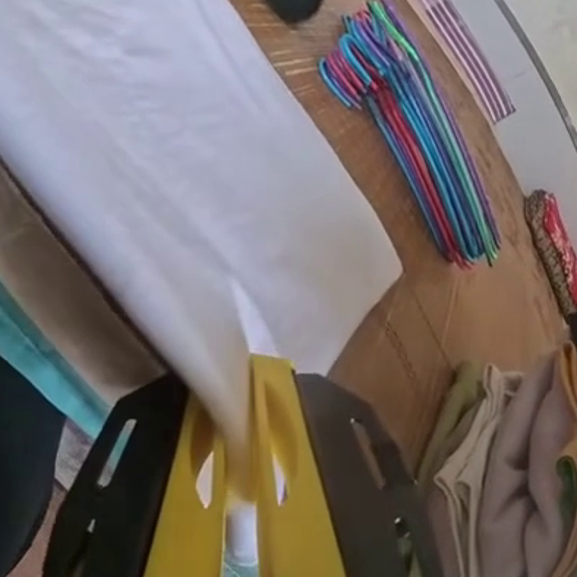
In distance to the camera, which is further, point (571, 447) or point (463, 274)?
point (463, 274)

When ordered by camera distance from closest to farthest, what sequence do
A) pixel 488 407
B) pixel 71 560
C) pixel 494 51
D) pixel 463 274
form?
pixel 71 560
pixel 488 407
pixel 463 274
pixel 494 51

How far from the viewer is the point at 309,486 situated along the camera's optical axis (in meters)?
0.075

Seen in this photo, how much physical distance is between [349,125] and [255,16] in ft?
0.601

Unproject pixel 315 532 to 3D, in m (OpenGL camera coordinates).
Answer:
(0.006, -0.043, -0.065)

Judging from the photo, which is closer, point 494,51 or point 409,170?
point 409,170

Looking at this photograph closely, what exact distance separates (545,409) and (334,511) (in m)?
0.394

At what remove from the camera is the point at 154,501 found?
67 mm

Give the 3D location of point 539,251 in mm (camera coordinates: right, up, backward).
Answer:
(1131, 208, -1699)

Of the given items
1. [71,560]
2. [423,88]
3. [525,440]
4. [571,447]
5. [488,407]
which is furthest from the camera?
[423,88]

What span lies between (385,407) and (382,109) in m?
0.450

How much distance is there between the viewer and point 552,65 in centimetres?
164.0

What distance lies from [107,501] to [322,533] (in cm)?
4.2

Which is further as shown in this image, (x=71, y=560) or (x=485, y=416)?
(x=485, y=416)

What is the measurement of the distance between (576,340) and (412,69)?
1.316 ft

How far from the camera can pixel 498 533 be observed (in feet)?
0.938

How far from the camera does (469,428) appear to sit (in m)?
0.406

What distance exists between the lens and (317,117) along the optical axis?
1.555ft

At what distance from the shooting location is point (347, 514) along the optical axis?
69mm

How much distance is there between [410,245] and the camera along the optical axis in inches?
21.74

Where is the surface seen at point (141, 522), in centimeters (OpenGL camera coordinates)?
(-2.6, -4.1, -6.3)

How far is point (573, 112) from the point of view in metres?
1.706

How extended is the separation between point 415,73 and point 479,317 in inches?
16.49
